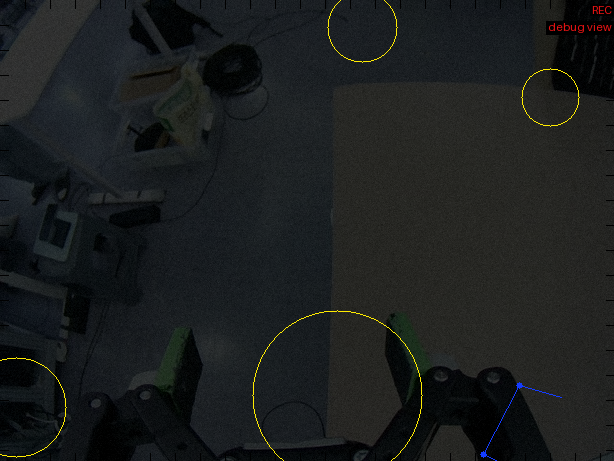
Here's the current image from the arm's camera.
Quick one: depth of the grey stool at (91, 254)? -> 1.33 metres
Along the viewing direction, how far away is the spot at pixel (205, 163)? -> 1.66 metres
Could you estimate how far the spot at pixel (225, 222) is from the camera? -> 1.55 metres
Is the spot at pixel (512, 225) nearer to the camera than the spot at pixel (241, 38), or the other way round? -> the spot at pixel (512, 225)
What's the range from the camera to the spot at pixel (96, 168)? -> 1.87 metres
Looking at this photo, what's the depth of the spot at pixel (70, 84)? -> 2.25 metres
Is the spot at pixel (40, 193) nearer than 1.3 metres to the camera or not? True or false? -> false
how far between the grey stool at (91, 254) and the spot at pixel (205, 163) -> 0.71 metres
